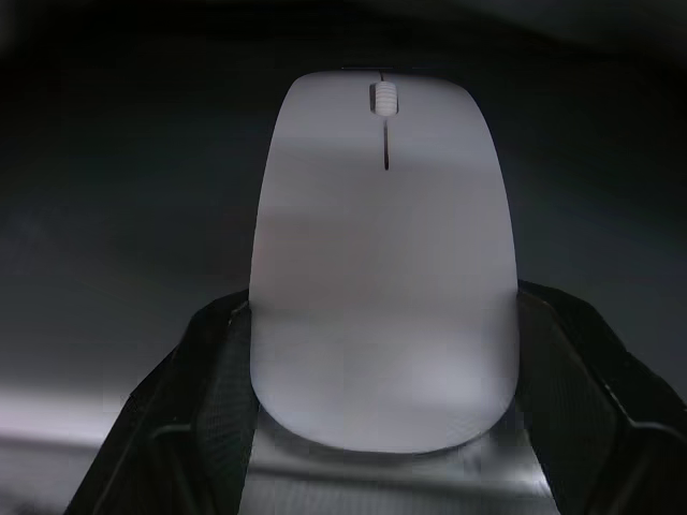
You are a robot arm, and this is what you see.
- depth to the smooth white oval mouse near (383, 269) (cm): 8.7
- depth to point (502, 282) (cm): 8.8
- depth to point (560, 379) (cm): 6.9
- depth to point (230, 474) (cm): 7.0
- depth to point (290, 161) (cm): 10.2
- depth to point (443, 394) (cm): 8.1
